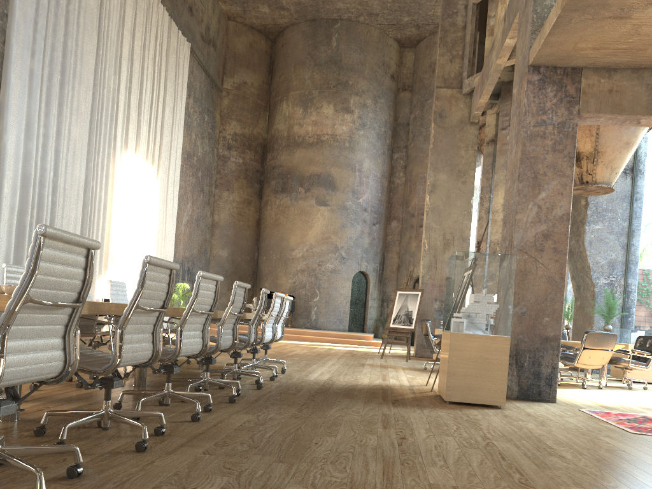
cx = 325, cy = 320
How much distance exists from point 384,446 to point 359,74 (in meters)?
19.5

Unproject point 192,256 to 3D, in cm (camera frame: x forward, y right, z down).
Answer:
(1896, -452, -216)

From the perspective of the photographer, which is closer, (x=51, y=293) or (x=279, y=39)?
(x=51, y=293)

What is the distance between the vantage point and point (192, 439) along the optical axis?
327 centimetres

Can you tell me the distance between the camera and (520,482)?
2.89 m

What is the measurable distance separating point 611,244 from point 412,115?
37.4 ft

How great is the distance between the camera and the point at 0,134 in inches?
362

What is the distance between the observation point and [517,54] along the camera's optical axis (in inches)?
278

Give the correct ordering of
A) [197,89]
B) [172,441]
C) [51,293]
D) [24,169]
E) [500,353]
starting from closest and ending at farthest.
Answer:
[51,293]
[172,441]
[500,353]
[24,169]
[197,89]

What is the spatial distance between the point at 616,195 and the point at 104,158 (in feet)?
37.5

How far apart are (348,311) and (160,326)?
1722cm

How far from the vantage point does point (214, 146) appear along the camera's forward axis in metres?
20.3

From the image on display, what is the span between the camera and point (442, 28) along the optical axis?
44.3ft

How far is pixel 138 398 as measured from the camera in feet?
14.9

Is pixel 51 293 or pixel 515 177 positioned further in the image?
pixel 515 177

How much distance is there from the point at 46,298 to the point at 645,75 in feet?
22.4

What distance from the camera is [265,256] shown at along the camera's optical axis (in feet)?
69.9

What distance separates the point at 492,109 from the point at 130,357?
44.4 ft

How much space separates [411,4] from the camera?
1892 cm

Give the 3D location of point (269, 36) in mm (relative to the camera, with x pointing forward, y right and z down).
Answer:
(21822, -2198, -11058)

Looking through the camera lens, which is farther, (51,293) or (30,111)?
(30,111)

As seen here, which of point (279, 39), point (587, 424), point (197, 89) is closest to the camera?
point (587, 424)

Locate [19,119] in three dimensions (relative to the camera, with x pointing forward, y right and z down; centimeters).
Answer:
(948, -520, -340)
